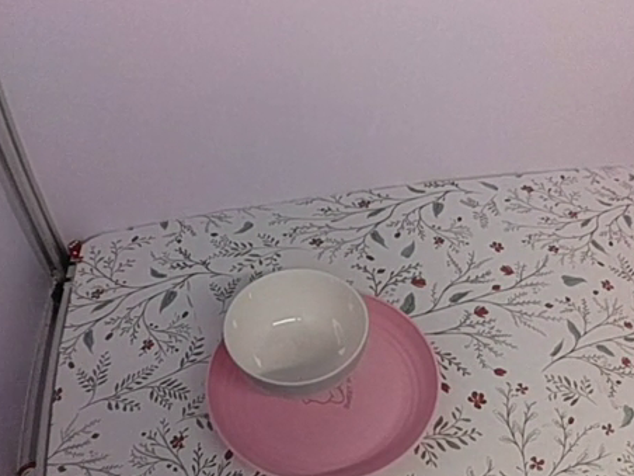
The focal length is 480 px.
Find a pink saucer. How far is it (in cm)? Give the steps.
Position in the image: (340, 434)
Endpoints: (221, 433), (435, 362)
Apparent size = sqrt((435 - 221)**2 + (433 - 362)**2) = 225 px
True size ~ 19.0 cm
Distance from the camera = focal length * true size / apparent size = 480 * 19.0 / 225 = 40.5 cm
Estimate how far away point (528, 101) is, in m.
0.581
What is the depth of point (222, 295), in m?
0.486
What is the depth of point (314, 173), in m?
0.584
